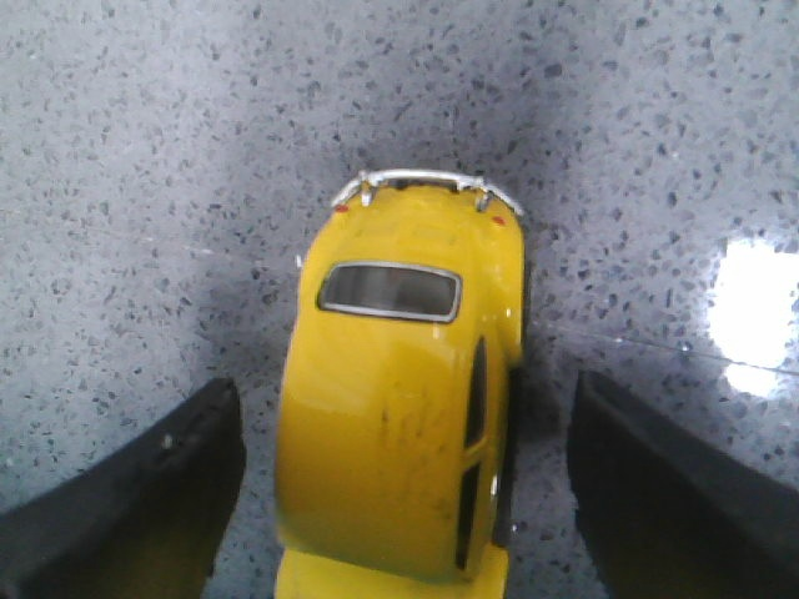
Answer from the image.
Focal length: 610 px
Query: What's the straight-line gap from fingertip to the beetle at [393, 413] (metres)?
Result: about 0.017 m
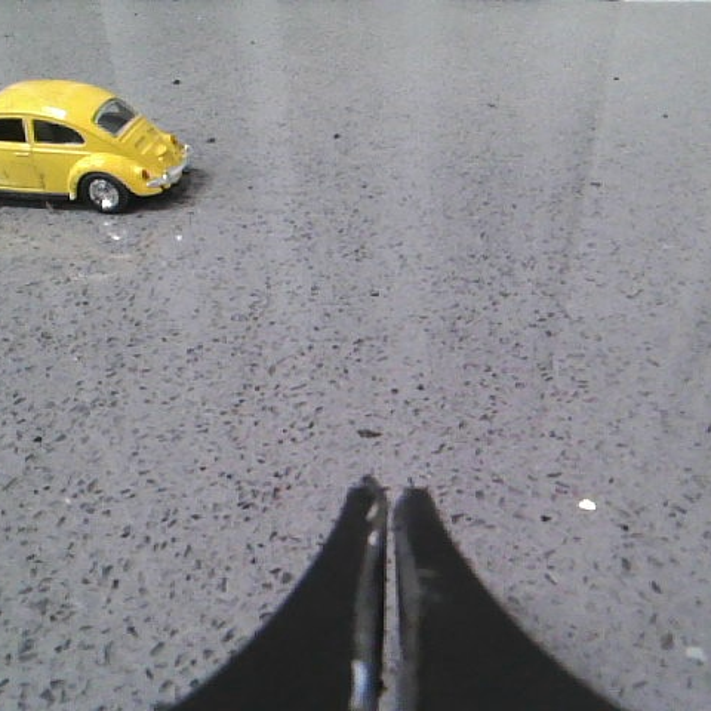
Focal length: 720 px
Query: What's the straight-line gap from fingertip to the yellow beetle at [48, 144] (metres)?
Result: about 0.235 m
